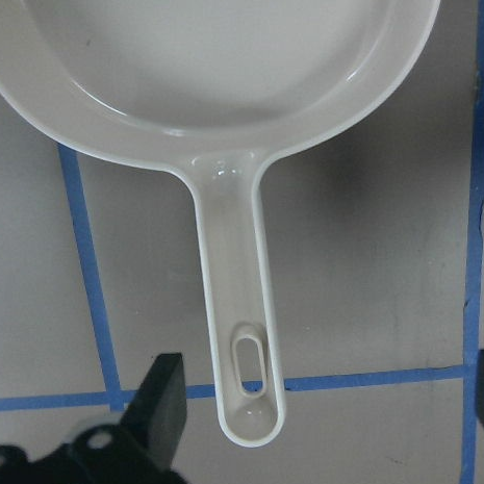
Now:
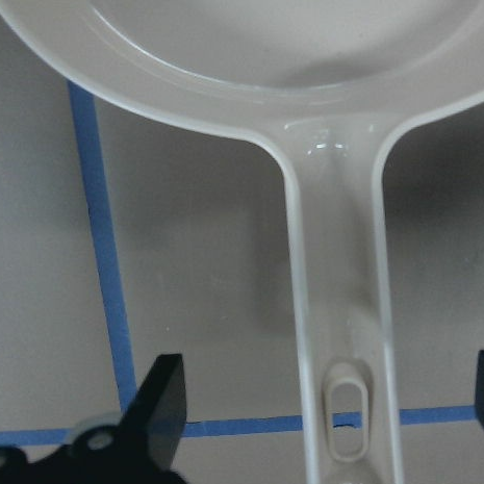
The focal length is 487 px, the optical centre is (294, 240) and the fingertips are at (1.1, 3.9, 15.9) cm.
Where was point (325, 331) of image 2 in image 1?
[231, 303]
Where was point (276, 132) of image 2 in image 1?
[185, 166]
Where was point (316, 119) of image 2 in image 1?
[216, 153]
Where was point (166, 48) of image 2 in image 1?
[123, 102]
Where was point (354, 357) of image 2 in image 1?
[253, 320]
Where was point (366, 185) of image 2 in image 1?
[249, 200]
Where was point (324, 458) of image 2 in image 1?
[232, 394]
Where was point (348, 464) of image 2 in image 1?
[253, 400]
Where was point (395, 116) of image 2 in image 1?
[269, 149]
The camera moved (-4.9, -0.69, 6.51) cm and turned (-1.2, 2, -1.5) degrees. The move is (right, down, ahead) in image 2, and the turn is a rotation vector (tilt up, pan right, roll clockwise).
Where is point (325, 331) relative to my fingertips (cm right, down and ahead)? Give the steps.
In image 1: (231, 303)
Lens distortion: small
With the camera's turn undone = (231, 303) rotated by (1.2, -2, 1.5) degrees = (212, 291)
Shift in x = 212 − 325 = -113 px
Pixels from centre = 212 − 294 = -82 px
Depth = (focal length × move right − pixels from centre × move ahead) ÷ shift = (487 × (-4.9) − (-82) × 6.51) ÷ (-113) = (-2386.3 − (-533.82)) ÷ (-113) = -1852.48 ÷ (-113) = 16.4 cm
Right of the camera = (x − centre x) × depth ÷ focal length = (325 − 294) × 16.4 ÷ 487 = 1.0 cm
Down from the camera = (y − centre y) × depth ÷ focal length = (331 − 240) × 16.4 ÷ 487 = 3.1 cm
From the fingertips = (right, down, depth) − fingertips = (1.0, 3.1, 16.4) − (1.1, 3.9, 15.9) = (-0.1, -0.8, 0.5) cm
Between the fingers? maybe
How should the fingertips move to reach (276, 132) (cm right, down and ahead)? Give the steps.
In image 1: (185, 166)
Lens distortion: small
With the camera's turn undone = (185, 166) rotated by (1.2, -2, 1.5) degrees = (169, 152)
Shift in x = 169 − 276 = -107 px
Pixels from centre = 169 − 294 = -125 px
Depth = (focal length × move right − pixels from centre × move ahead) ÷ shift = (487 × (-4.9) − (-125) × 6.51) ÷ (-107) = (-2386.3 − (-813.75)) ÷ (-107) = -1572.55 ÷ (-107) = 14.7 cm
Right of the camera = (x − centre x) × depth ÷ focal length = (276 − 294) × 14.7 ÷ 487 = -0.5 cm
Down from the camera = (y − centre y) × depth ÷ focal length = (132 − 240) × 14.7 ÷ 487 = -3.3 cm
From the fingertips = (right, down, depth) − fingertips = (-0.5, -3.3, 14.7) − (1.1, 3.9, 15.9) = (-1.6, -7.2, -1.2) cm
Between the fingers? no
